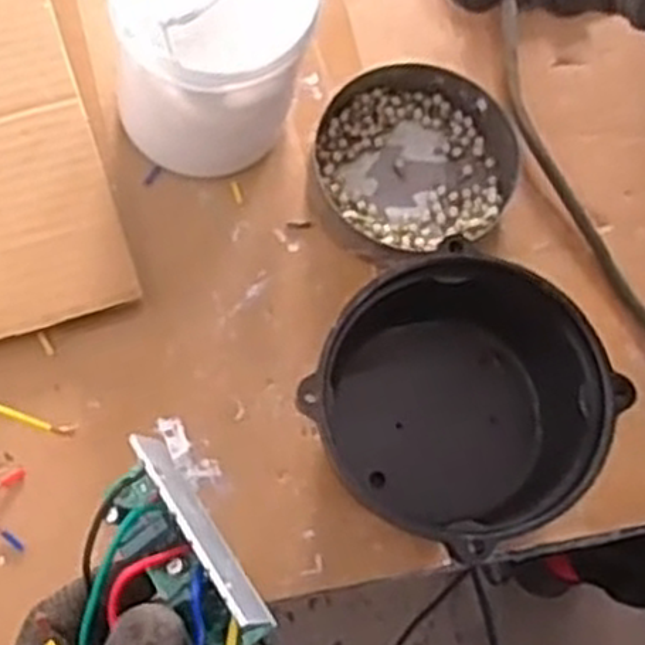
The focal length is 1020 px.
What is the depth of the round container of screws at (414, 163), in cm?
54.5
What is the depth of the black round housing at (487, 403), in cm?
48.2
